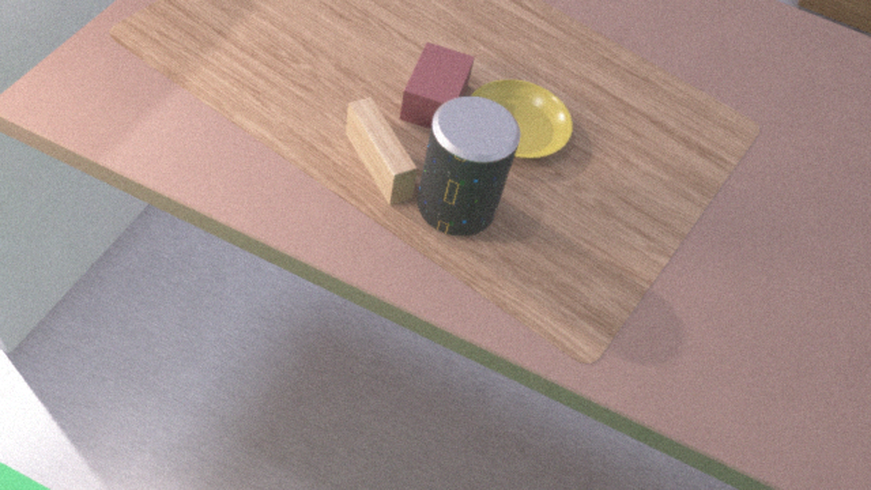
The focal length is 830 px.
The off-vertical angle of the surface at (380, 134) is 90°.
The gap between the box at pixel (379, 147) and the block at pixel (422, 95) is 1.4 inches.
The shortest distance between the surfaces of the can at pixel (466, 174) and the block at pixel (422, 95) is 2.2 inches.
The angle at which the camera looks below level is 53°.
